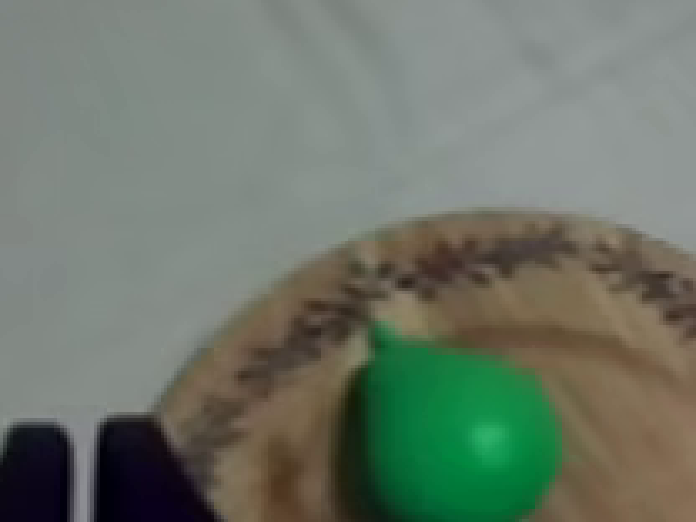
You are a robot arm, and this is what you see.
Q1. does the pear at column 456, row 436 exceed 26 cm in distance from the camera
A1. yes

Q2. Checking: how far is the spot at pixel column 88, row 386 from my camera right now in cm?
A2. The spot at pixel column 88, row 386 has a depth from the camera of 51.6 cm.

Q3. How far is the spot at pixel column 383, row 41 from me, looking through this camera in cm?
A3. The z-distance from the camera to the spot at pixel column 383, row 41 is 61.8 cm.

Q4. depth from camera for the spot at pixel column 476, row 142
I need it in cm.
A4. The spot at pixel column 476, row 142 lies at roughly 59.7 cm from the camera.

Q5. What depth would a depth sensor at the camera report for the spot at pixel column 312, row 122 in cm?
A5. Relative to the camera, the spot at pixel column 312, row 122 sits at a depth of 59.3 cm.

